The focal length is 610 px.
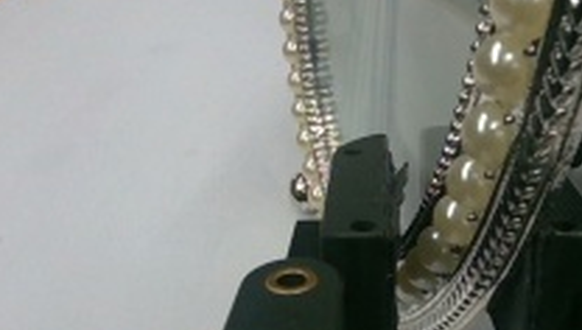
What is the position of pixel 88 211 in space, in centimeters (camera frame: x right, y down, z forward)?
(-6.8, 1.6, 22.1)

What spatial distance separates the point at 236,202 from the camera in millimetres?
199

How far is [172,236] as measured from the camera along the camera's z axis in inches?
7.83

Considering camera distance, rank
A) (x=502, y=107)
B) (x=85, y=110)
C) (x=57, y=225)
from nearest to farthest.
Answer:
(x=502, y=107) < (x=57, y=225) < (x=85, y=110)

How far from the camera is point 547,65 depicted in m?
0.07

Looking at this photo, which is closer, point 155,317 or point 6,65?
point 155,317

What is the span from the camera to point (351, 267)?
8.3 centimetres

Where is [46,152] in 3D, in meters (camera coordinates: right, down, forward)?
(-0.092, -0.004, 0.254)

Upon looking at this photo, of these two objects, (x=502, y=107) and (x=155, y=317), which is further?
(x=155, y=317)

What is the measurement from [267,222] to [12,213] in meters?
0.10

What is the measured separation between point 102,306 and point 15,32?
0.20m

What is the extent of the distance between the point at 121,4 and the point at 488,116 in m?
0.27

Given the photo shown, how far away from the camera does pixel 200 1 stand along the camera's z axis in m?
0.29

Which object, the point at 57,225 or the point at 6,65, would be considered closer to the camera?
the point at 57,225

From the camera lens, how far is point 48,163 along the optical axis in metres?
0.25

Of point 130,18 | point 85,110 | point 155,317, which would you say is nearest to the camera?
point 155,317

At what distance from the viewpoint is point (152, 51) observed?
0.909ft

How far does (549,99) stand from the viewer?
0.07 meters

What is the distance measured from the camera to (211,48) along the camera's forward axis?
0.862 feet

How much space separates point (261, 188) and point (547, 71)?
14.0cm

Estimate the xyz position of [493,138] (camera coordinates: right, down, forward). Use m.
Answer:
(0.025, -0.003, 0.073)

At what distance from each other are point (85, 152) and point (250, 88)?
0.217 feet

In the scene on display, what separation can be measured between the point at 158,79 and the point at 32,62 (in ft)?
0.26
